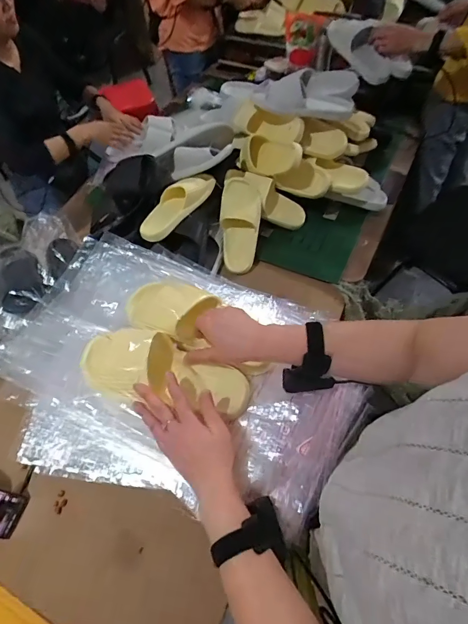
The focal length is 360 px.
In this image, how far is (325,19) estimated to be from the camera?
1.43 metres

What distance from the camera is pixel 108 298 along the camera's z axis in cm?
66.3

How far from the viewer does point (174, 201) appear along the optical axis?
970 mm

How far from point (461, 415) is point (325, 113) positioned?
935mm

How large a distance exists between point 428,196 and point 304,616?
1.64m

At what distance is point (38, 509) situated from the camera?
2.360 ft

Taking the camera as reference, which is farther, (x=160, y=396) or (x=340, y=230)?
(x=340, y=230)

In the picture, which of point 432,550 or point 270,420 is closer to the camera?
point 432,550

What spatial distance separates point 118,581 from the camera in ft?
2.16

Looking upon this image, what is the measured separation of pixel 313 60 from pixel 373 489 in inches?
71.95

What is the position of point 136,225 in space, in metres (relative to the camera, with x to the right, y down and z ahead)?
(-0.265, -0.233, 0.972)

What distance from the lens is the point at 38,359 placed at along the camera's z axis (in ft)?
1.92

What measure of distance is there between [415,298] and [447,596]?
1784 mm

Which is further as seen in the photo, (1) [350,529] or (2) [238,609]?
(2) [238,609]

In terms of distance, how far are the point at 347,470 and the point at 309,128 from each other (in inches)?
36.31

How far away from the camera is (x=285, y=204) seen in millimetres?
1139

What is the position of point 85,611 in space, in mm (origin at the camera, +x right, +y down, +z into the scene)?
(-259, 521, 624)

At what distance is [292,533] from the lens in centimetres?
47.1

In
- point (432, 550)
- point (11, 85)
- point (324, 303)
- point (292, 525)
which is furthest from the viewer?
point (11, 85)

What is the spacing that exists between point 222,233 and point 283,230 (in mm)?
206

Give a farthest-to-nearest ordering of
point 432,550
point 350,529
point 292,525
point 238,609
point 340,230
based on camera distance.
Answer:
point 340,230 > point 292,525 > point 238,609 > point 350,529 > point 432,550

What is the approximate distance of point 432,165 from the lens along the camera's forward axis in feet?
4.82

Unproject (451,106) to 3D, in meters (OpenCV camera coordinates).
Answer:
(0.802, -0.758, 1.322)
